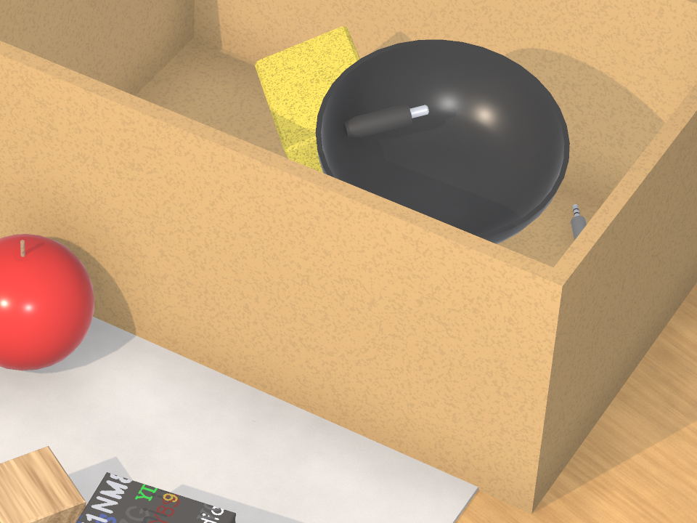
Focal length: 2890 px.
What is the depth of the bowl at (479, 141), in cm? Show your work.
Actual span: about 13.9 cm
Edge pixels: (334, 81), (564, 176)
Span in pixels = sqrt((564 - 334)^2 + (176 - 81)^2) = 249 px
Distance = focal length * actual span / span in pixels = 2890 * 13.9 / 249 = 161.3 cm
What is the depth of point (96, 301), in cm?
165.3
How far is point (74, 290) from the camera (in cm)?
159.4
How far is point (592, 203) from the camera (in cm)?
175.6
